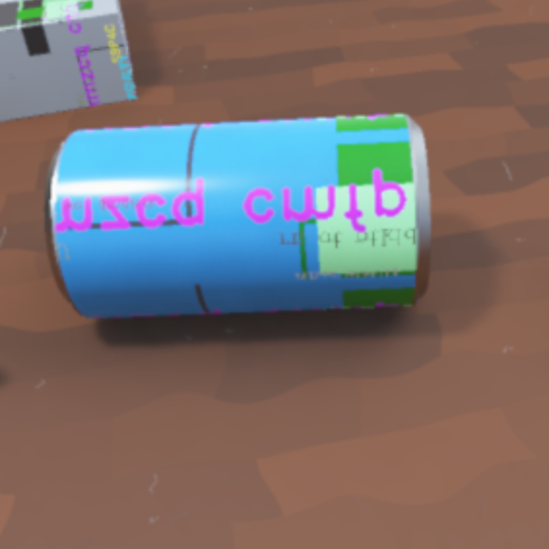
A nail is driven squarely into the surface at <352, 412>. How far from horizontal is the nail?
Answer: Approx. 90 degrees
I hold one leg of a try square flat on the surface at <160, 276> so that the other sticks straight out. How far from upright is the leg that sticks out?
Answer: Approx. 86 degrees
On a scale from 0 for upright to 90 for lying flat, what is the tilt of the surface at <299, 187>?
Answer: Approx. 51 degrees
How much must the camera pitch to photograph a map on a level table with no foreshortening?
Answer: Approx. 50 degrees
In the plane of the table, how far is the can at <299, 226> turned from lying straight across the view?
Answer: Approx. 3 degrees
